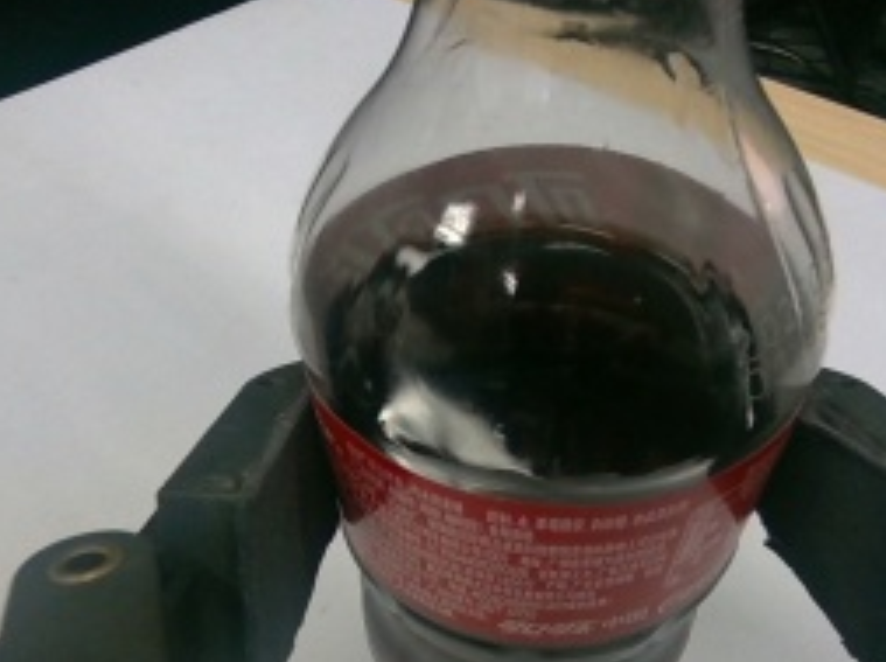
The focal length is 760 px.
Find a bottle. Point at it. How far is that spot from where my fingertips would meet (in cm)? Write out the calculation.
Where the fingertips would meet: pixel (538, 411), depth ≈ 11.2 cm
Bottle: pixel (565, 250), depth ≈ 6.5 cm
Forward = object depth − fingertip depth = 6.5 − 11.2 = -4.7 cm
Right of the fingertips ≈ -0.1 cm
Down from the fingertips ≈ -1.6 cm
Total distance = √(forward² + right² + down²) = √((-4.7)² + (-0.1)² + (-1.6)²) = 5.0 cm
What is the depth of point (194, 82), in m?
0.436
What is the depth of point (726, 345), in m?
0.068
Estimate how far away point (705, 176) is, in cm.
6.5
